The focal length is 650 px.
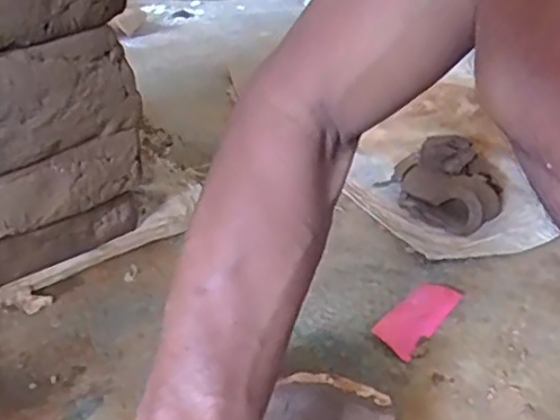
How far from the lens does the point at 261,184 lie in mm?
336

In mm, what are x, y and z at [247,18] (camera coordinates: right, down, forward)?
(-78, -457, 1549)

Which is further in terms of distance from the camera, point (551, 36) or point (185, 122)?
point (185, 122)

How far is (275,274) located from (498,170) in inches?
24.60

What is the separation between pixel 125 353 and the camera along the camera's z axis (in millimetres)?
592

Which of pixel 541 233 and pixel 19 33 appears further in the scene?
pixel 541 233

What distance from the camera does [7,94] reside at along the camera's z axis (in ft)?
1.848

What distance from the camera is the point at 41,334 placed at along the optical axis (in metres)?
0.607

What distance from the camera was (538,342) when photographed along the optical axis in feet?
1.955

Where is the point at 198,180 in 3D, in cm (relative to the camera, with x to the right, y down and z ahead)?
(-10.8, -3.9, 86.4)

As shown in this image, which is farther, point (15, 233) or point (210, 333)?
point (15, 233)

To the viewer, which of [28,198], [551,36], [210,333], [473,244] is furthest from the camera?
[473,244]

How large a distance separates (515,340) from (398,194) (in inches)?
10.63

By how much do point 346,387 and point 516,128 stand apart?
0.300 metres

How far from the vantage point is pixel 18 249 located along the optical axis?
65.7 cm

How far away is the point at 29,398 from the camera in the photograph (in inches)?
21.55

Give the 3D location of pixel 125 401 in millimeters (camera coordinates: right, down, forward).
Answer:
(-129, 161, 545)

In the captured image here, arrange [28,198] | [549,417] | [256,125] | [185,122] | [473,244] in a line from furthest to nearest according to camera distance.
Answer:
[185,122], [473,244], [28,198], [549,417], [256,125]

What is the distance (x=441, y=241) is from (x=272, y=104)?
422 mm

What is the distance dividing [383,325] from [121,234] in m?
0.320

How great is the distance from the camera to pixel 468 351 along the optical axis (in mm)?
589

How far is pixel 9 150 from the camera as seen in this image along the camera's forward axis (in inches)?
22.96

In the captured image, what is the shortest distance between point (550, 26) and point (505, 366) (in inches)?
17.75
